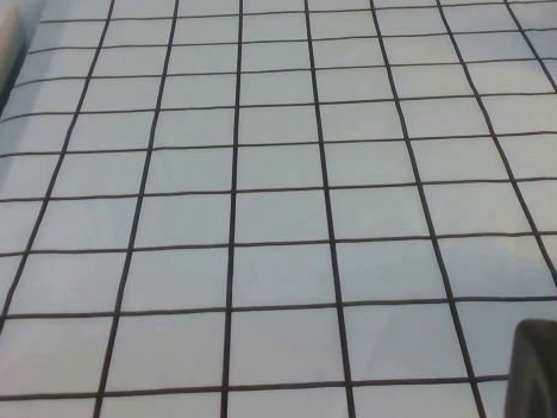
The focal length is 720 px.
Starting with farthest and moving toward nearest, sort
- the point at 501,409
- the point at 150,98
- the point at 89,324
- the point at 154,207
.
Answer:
the point at 150,98 > the point at 154,207 > the point at 89,324 > the point at 501,409

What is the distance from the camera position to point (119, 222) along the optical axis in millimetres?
361

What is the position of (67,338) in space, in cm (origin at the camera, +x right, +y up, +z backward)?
(-8.8, -5.4, -30.9)

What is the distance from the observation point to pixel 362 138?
406 mm

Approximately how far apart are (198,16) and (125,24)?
0.168 feet

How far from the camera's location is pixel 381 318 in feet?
1.022

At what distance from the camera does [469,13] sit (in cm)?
50.9

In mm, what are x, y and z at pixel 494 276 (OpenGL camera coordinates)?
(97, -31, -327)

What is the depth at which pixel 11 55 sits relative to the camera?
1.659 ft

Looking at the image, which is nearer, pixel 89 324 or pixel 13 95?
pixel 89 324

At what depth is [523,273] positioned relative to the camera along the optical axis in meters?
0.328

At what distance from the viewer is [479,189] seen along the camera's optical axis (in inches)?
14.61

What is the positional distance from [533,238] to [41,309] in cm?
22.8

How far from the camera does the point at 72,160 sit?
398mm

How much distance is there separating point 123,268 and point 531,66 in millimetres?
286

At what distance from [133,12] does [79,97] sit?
0.359 feet

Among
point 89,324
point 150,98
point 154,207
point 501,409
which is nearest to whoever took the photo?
point 501,409

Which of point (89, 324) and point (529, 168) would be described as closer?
point (89, 324)

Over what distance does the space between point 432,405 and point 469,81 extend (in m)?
0.234

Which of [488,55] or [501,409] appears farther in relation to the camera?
[488,55]

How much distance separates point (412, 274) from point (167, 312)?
0.111m

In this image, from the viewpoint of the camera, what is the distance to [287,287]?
326mm

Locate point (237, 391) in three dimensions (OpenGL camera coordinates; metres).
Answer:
(-0.016, -0.071, -0.287)
